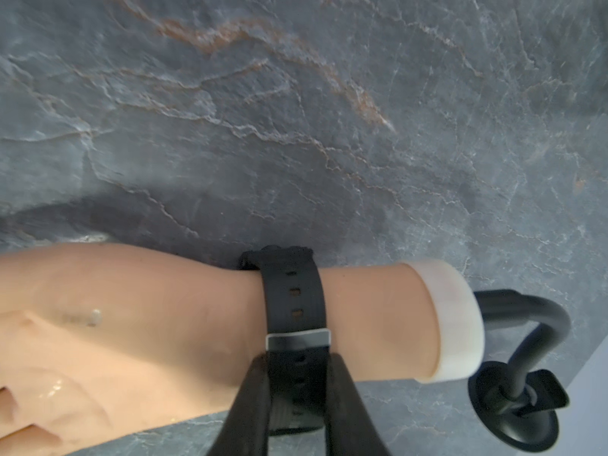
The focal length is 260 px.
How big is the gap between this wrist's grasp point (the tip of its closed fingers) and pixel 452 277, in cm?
6.9

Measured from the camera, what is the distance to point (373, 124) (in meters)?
0.14

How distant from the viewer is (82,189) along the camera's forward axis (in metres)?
0.10

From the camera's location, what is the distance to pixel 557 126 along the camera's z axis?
0.21m

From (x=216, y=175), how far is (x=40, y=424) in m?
0.10

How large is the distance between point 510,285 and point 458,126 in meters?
0.17

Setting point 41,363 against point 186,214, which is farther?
point 186,214

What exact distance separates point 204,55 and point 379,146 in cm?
10.0

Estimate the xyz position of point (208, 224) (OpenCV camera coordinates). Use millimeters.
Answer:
(-48, -2, 124)

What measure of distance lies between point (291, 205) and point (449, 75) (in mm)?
119

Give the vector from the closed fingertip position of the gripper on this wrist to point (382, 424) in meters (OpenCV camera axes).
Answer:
(0.076, 0.117, 0.143)

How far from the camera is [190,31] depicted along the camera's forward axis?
0.325 ft

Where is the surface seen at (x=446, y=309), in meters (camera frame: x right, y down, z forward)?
(0.050, 0.027, 0.093)

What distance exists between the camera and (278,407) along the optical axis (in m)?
0.08

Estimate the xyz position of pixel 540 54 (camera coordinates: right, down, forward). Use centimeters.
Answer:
(15.8, -11.0, 18.0)

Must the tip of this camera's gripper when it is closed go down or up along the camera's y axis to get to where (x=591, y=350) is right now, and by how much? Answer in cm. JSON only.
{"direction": "down", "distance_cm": 11.9}

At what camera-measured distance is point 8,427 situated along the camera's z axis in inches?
3.15

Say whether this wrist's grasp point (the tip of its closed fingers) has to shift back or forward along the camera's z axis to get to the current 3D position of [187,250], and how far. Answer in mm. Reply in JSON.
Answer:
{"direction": "forward", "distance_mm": 28}

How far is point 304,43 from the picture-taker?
0.12 metres

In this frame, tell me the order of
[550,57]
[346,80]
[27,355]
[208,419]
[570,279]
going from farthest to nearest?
[570,279], [550,57], [208,419], [346,80], [27,355]

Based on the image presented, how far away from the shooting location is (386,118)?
14.7 cm

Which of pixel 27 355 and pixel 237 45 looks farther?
pixel 237 45

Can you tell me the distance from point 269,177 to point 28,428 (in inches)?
4.98

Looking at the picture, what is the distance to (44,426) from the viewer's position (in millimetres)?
83

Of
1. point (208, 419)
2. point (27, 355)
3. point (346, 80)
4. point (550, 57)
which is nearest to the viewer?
point (27, 355)

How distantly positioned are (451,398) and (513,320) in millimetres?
230

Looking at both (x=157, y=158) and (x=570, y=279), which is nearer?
(x=157, y=158)
